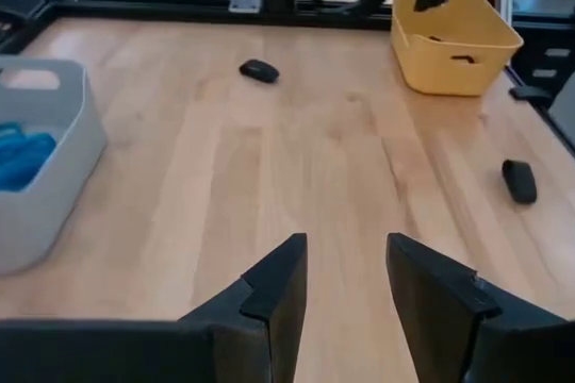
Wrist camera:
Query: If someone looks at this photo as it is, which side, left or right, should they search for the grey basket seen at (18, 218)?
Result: left
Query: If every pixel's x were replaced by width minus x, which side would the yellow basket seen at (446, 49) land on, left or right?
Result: left
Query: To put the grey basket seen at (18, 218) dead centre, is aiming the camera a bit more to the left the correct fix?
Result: yes
